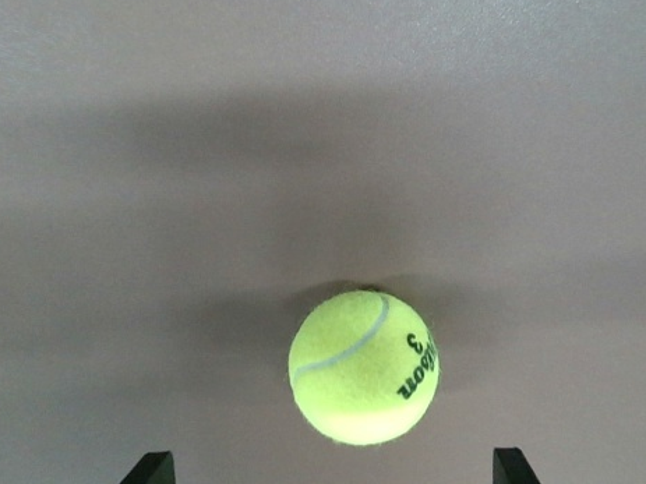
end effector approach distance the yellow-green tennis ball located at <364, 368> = 6 cm.
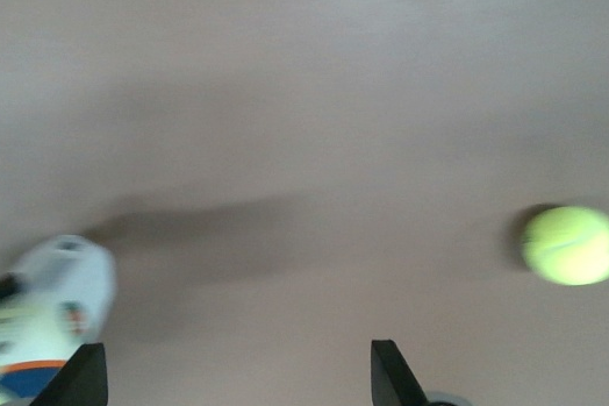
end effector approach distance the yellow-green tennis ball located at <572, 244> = 20 cm.
